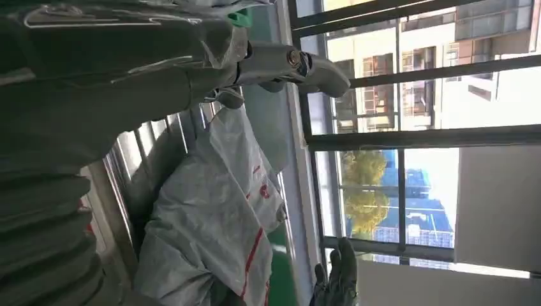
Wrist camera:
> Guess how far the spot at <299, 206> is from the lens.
2.66 metres
